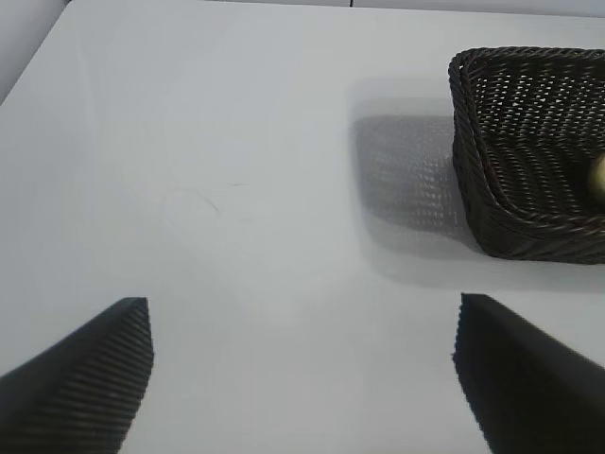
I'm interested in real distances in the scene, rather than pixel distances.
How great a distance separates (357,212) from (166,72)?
0.286 metres

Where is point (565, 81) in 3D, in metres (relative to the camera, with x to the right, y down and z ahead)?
(0.239, -0.123, 0.456)

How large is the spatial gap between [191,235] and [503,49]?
32.2 cm

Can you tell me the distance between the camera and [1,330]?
0.358m

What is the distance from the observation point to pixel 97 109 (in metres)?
0.517

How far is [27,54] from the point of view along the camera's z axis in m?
0.601

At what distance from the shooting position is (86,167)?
18.27 inches

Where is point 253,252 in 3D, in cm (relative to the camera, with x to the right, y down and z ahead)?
(-4.6, 3.1, 41.4)

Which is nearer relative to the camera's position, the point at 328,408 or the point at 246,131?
the point at 328,408

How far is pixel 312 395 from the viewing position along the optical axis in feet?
1.118

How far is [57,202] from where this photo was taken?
436 millimetres

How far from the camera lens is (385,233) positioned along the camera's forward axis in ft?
1.424

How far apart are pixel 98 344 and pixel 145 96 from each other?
0.490 metres

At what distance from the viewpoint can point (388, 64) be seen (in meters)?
0.591

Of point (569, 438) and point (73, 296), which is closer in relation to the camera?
point (569, 438)

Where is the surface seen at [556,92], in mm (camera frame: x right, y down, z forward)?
(234, -116, 464)

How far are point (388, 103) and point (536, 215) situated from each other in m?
0.244

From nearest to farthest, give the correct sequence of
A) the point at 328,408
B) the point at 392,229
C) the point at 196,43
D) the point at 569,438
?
the point at 569,438 → the point at 328,408 → the point at 392,229 → the point at 196,43

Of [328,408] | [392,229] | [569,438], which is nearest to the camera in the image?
[569,438]

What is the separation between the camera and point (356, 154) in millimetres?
495

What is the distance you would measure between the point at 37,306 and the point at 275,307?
17.9cm

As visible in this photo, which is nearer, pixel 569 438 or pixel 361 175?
pixel 569 438

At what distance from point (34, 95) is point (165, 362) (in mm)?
349
